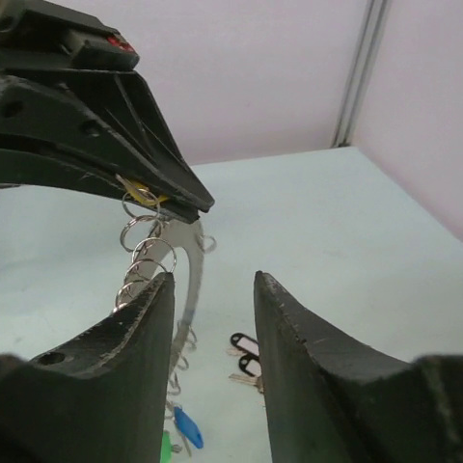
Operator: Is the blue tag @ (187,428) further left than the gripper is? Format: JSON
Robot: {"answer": true}
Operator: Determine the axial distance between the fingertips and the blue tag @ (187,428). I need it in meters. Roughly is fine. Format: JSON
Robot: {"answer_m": 0.03}
